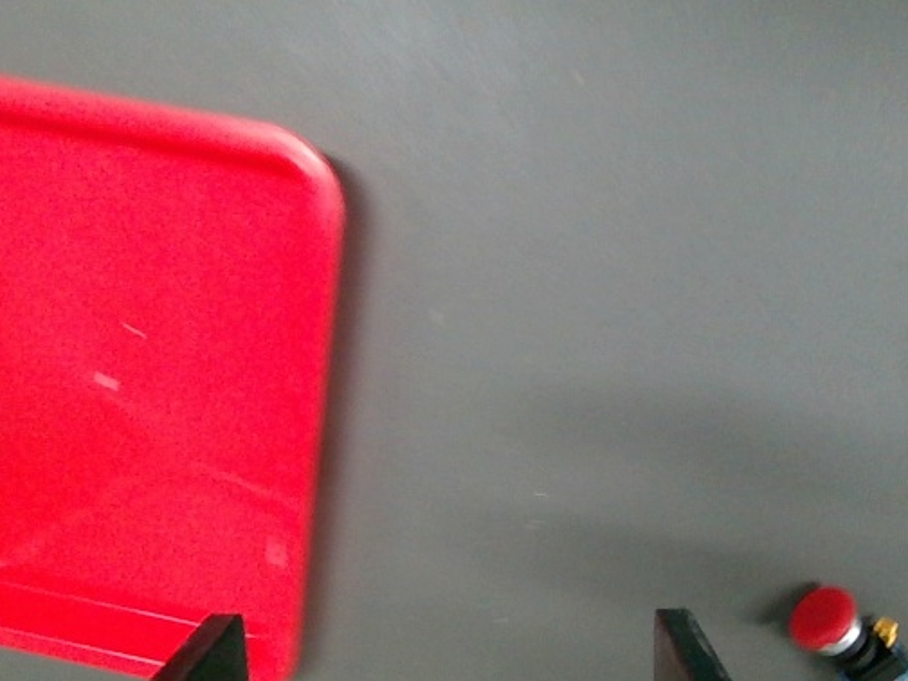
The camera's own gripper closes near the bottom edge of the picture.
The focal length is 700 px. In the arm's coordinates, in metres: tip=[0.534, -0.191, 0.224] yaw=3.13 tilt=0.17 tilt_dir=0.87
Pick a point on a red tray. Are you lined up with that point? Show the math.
Red tray: at (98, 366)
Going straight down, the gripper lands at: (522, 414)
Gap right in the picture: about -0.249 m
Gap up in the picture: about 0.028 m
Picture right, in the arm's axes = (cos(yaw), sin(yaw)) = (cos(3.13), sin(3.13)) = (-1.000, 0.012)
Picture up, in the arm's axes = (-sin(yaw), cos(yaw)) = (-0.012, -1.000)
Move = gap right * picture right + gap up * picture up = -0.249 * (-1.000, 0.012) + 0.028 * (-0.012, -1.000) = (0.249, -0.031) m
Goal = tip + move = (0.534, -0.191) + (0.249, -0.031) = (0.783, -0.222) m
Distance to move = sqrt(0.249^2 + (-0.031)^2) = 0.251 m
Lined up (within 0.02 m)? 0.251 >= 0.02, so no
